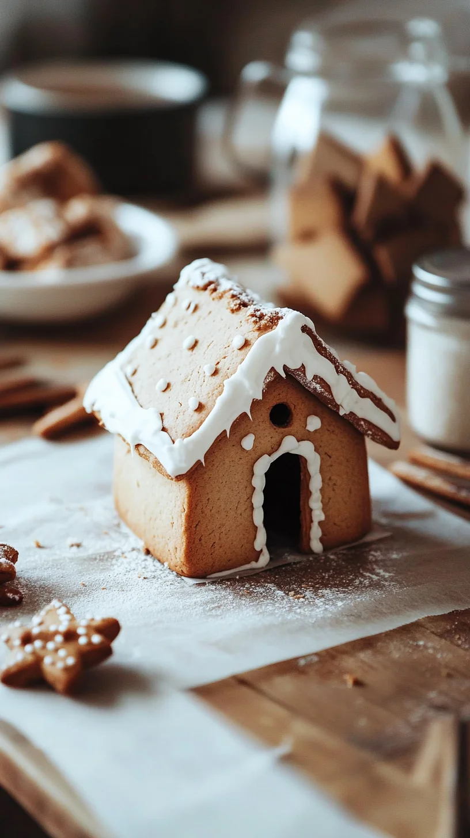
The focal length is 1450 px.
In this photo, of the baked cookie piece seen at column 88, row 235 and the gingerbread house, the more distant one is the baked cookie piece.
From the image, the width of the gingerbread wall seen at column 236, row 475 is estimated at 3.0 in.
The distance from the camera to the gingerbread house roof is 22.0 in.
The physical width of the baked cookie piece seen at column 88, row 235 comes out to 1.6 in.
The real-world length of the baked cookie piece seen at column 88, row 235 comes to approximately 2.3 in.
